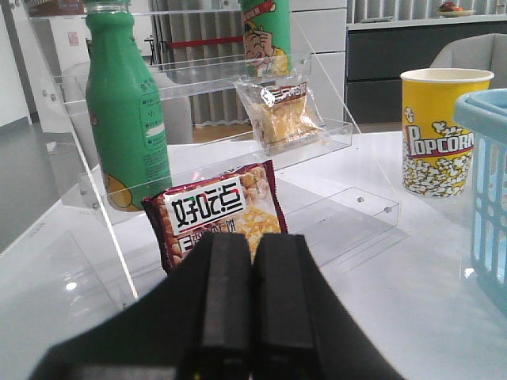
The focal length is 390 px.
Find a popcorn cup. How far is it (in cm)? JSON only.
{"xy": [440, 131], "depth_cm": 54.2}
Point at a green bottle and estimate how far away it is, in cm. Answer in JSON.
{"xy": [127, 119], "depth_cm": 34.8}
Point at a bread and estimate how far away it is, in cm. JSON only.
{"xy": [281, 118], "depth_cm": 47.8}
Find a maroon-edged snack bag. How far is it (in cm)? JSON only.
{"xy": [218, 209], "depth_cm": 36.8}
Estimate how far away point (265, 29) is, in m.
0.505
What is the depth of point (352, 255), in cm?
46.0
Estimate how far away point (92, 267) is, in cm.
47.7
